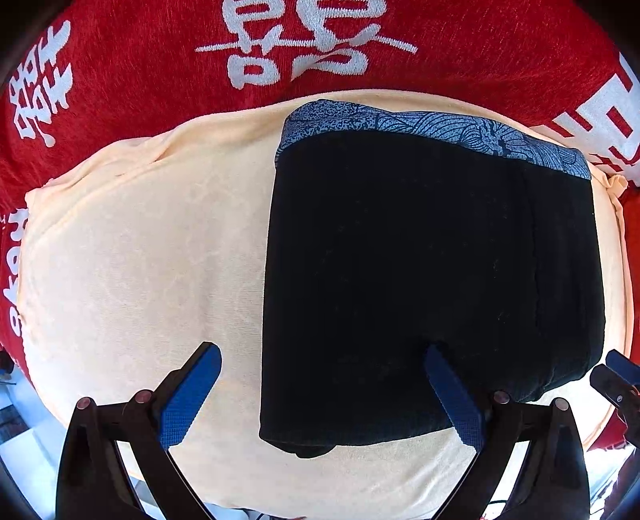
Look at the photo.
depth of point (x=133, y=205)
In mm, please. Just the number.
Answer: 200
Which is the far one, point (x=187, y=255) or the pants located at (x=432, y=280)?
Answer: point (x=187, y=255)
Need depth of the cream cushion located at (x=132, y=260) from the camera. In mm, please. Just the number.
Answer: 196
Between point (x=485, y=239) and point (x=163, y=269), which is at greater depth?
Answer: point (x=163, y=269)
